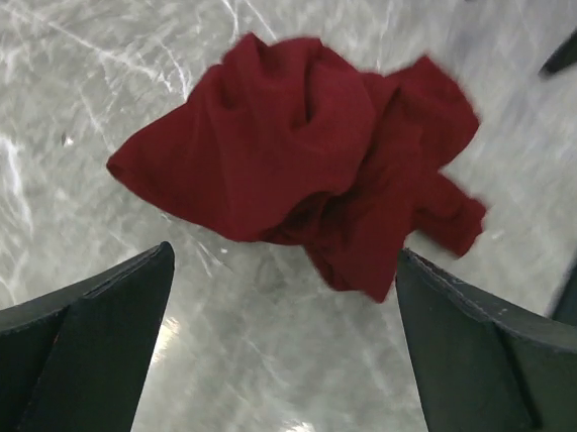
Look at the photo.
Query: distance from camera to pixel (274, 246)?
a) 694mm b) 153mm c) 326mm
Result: c
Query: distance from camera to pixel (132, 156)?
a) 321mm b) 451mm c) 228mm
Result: a
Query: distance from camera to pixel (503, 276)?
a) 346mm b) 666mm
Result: a
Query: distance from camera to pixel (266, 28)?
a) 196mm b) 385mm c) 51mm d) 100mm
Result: b
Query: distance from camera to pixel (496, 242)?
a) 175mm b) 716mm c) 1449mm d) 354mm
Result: d
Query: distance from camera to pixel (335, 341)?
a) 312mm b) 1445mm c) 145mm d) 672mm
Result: a
